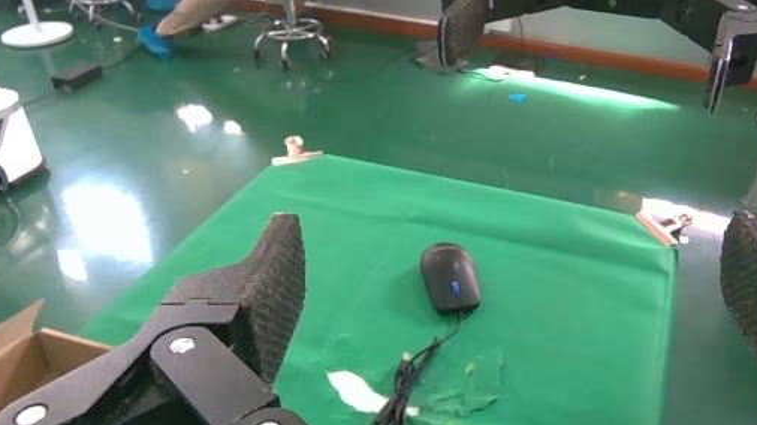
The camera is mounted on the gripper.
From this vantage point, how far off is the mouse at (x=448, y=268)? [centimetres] Approximately 72.1 cm.
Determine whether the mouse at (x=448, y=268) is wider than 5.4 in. No.
